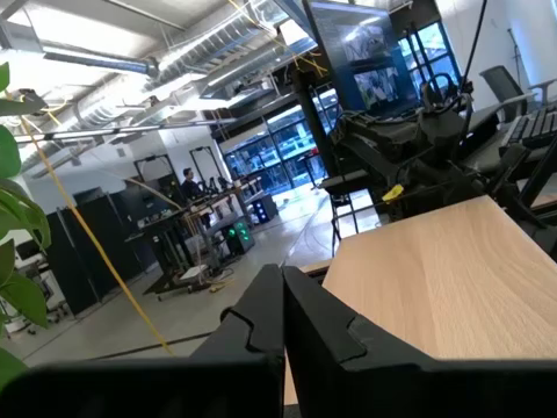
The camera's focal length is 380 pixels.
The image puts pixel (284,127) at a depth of 527.4 centimetres.
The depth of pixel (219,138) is 548.7 centimetres.
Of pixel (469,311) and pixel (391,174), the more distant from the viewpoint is pixel (391,174).
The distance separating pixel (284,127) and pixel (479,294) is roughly 512.0 centimetres.
